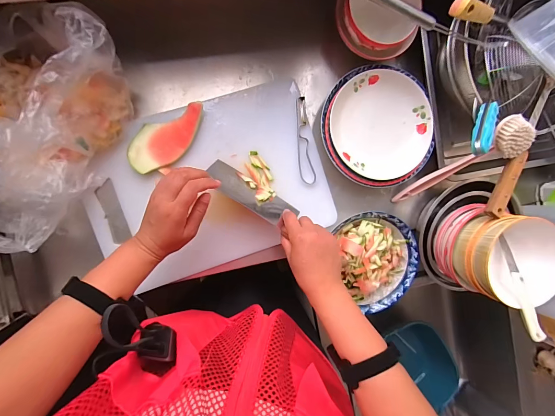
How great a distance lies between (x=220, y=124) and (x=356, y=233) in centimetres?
31.8

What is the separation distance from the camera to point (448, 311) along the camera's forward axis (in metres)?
0.86

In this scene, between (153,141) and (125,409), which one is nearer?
(125,409)

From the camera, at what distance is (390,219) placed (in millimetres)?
551

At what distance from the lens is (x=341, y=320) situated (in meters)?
0.41

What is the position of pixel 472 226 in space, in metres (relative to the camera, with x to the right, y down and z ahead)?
(0.341, 0.032, 0.515)

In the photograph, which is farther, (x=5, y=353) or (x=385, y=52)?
(x=385, y=52)

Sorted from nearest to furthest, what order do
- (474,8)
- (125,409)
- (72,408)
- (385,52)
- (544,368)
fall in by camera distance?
(72,408) → (125,409) → (474,8) → (385,52) → (544,368)

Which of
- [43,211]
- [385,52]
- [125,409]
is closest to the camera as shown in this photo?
[125,409]

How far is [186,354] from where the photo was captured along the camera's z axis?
355 mm

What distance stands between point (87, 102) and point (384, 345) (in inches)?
22.65

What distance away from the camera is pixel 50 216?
461 mm

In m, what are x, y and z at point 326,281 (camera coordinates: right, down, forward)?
(0.071, 0.106, 0.426)

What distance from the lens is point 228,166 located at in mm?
534

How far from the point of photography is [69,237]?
558 millimetres

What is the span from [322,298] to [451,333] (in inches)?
26.42

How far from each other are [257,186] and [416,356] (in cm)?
72.0

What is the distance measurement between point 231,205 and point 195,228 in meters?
0.19

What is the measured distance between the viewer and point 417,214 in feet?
2.06

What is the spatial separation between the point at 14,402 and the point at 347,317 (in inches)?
14.49

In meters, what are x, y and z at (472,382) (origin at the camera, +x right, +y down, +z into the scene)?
(0.546, 0.490, 0.824)

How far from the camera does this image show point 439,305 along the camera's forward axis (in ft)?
2.85
